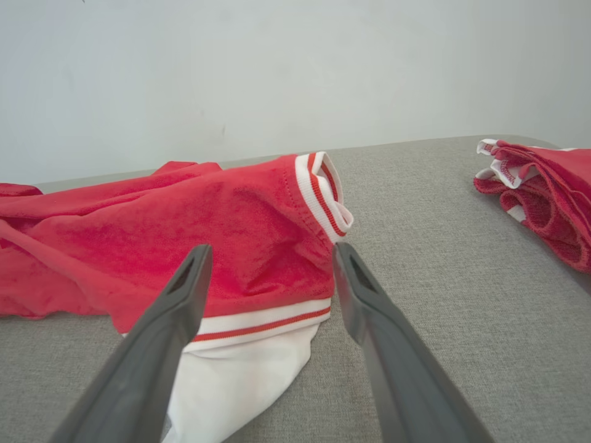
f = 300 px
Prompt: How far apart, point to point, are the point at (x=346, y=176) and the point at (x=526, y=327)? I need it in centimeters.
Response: 22.1

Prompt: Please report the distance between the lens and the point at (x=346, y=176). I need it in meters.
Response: 0.347

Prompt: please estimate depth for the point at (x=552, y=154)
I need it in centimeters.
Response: 22.9

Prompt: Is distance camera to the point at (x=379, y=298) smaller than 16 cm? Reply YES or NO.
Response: YES.

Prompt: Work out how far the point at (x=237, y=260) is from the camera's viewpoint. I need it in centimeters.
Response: 16.6

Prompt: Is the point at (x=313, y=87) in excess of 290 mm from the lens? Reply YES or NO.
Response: YES.

